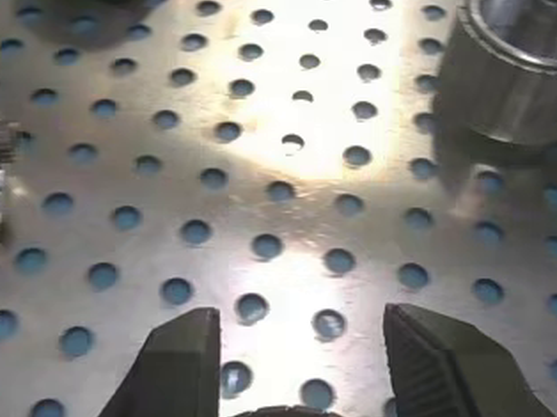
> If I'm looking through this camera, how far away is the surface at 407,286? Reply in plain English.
Roughly 0.149 m from the viewpoint.
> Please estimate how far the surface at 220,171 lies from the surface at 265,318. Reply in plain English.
roughly 0.041 m
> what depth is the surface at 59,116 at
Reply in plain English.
Around 0.172 m.
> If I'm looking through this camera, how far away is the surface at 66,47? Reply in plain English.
0.189 m.
